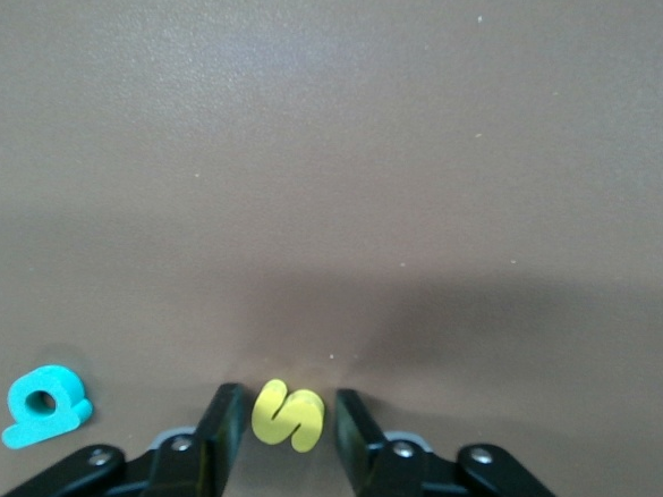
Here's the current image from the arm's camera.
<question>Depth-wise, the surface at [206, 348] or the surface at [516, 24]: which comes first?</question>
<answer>the surface at [516, 24]</answer>
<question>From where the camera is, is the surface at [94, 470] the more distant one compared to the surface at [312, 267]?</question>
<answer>no</answer>
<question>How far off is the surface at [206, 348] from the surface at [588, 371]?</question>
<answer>approx. 13.0 cm</answer>
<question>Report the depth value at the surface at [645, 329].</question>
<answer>approx. 14.3 cm</answer>
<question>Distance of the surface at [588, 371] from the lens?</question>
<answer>approx. 14.6 cm</answer>
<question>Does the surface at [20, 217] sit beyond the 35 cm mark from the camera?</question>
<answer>no</answer>
